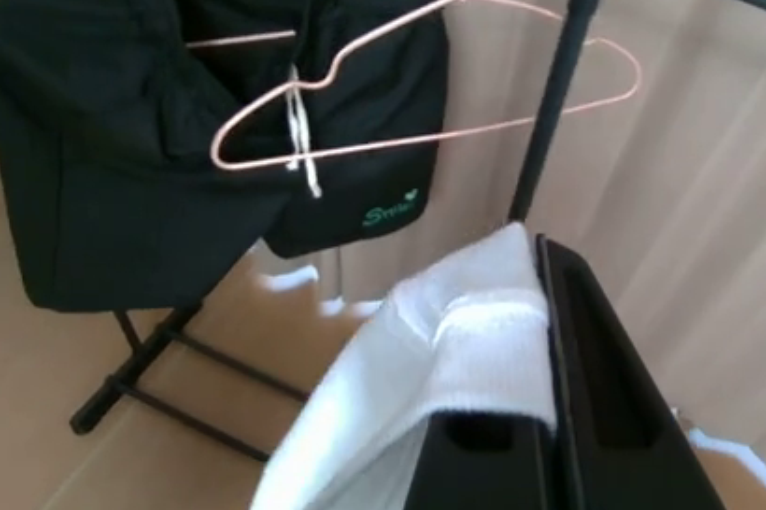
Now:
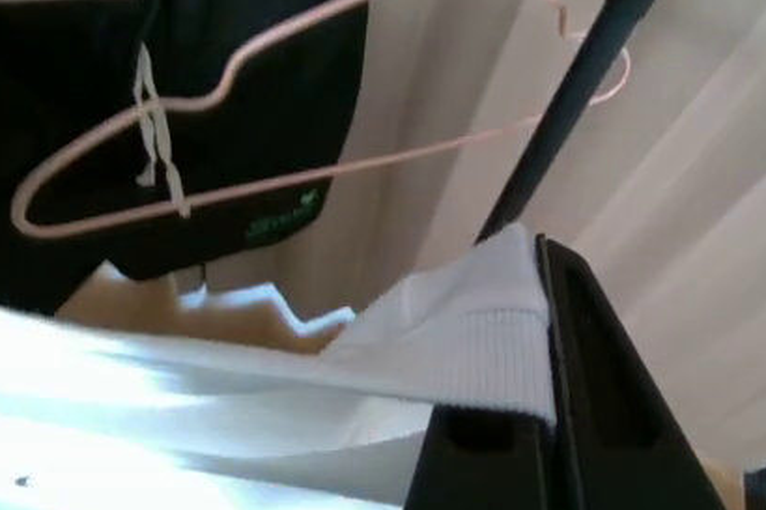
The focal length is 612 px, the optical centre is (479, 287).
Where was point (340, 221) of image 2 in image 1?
[453, 235]
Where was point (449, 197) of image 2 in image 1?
[539, 208]
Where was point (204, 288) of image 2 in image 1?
[341, 297]
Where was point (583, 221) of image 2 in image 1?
[661, 229]
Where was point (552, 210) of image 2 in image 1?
[631, 220]
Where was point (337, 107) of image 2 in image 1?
[430, 118]
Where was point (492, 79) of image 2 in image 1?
[567, 101]
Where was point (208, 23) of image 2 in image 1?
[334, 52]
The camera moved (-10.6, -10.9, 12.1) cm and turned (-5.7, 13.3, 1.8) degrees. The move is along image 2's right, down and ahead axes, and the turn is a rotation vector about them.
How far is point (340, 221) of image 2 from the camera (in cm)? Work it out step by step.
In image 1: (453, 235)
Lens distortion: small
Corrected for the turn = (453, 235) rotated by (5.7, -13.3, -1.8) degrees = (302, 173)
Parallax in y = 173 - 221 = -48 px
Pixels from centre = 173 - 287 = -114 px
Depth = (focal length * move down - pixels from centre * move ahead) / parallax = (612 * (-10.9) - (-114) * 12.1) / (-48) = (-6670.8 - (-1379.4)) / (-48) = -5291.4 / (-48) = 110.2 cm
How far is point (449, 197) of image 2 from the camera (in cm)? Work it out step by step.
In image 1: (539, 208)
Lens distortion: small
Corrected for the turn = (539, 208) rotated by (5.7, -13.3, -1.8) degrees = (392, 145)
Parallax in x = 392 - 449 = -57 px
Pixels from centre = 392 - 479 = -87 px
Depth = (focal length * move right - pixels from centre * move ahead) / parallax = (612 * (-10.6) - (-87) * 12.1) / (-57) = (-6487.2 - (-1052.7)) / (-57) = -5434.5 / (-57) = 95.3 cm
